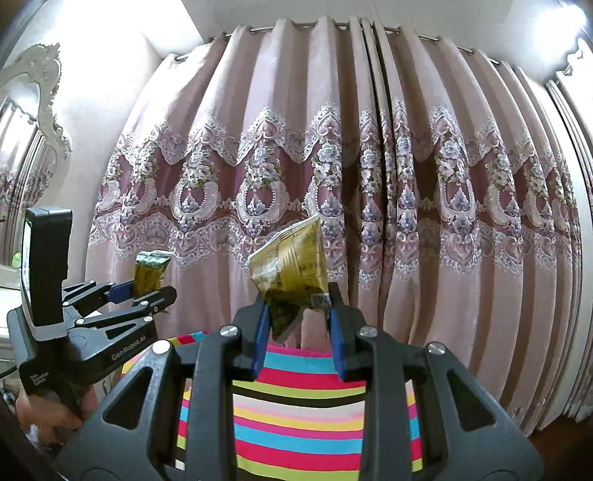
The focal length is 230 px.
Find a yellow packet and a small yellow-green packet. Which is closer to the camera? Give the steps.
Yellow packet: at (287, 269), depth ≈ 10.7 cm
Small yellow-green packet: at (143, 276), depth ≈ 18.5 cm
Comparison: 10.7 < 18.5
Closer: yellow packet
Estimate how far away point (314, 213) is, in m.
0.770
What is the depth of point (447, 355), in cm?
6.1
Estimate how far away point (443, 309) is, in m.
0.579
